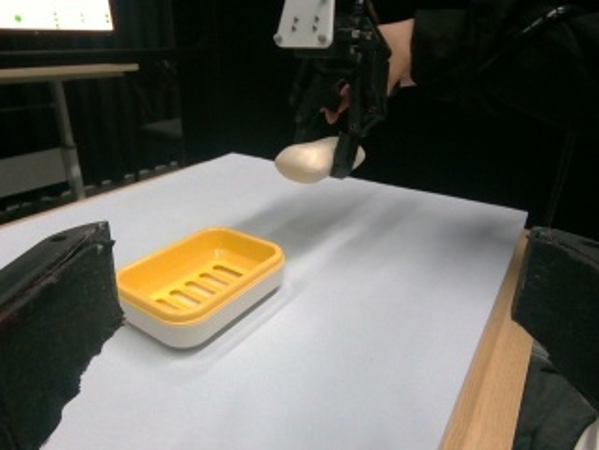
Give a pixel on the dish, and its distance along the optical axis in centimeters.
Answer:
(201, 282), 35.6 centimeters

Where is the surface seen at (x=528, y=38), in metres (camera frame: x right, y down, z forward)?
(0.203, -0.165, 0.369)

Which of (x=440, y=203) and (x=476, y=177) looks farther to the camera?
(x=476, y=177)

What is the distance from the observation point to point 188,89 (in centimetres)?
128.6

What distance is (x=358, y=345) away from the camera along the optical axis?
0.30 meters

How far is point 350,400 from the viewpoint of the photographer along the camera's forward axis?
10.10 inches

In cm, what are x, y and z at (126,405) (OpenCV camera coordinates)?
(-10.7, 11.1, 24.3)

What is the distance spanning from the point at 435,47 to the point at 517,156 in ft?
1.37

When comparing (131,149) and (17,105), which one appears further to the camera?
(131,149)

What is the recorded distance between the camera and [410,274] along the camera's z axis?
1.309 feet

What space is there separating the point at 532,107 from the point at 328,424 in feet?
1.13

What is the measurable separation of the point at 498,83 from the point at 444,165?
416mm

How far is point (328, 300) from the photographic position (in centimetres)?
35.5

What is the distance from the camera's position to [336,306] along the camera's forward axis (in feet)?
1.14

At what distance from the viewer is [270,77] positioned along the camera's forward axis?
1062 millimetres

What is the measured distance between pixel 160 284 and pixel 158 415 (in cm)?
12.7

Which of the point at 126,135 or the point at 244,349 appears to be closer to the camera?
the point at 244,349

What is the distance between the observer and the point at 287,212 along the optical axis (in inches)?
20.81

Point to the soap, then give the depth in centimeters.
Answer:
(307, 158), 35.2 centimeters
